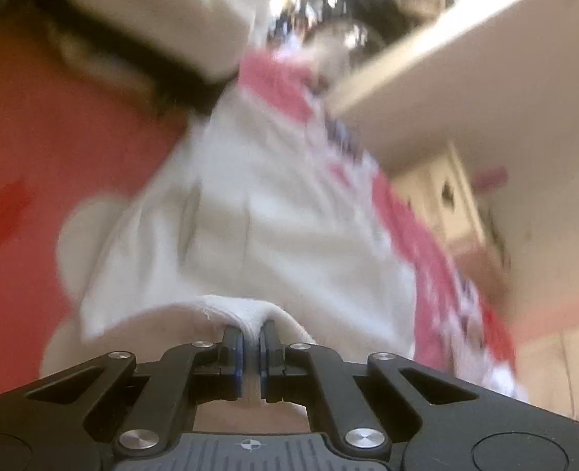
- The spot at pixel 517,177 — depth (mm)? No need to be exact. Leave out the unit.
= 1635
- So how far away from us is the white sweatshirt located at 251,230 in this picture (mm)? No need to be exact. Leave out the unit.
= 427
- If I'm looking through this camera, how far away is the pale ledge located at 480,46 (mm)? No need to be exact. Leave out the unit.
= 1301
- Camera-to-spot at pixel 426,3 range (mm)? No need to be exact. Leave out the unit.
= 1507
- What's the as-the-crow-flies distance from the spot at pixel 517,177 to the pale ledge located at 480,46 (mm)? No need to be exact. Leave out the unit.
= 677
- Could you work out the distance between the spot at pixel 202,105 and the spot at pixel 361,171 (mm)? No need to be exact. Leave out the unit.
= 431
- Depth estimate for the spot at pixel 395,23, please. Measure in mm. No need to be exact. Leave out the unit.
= 1633
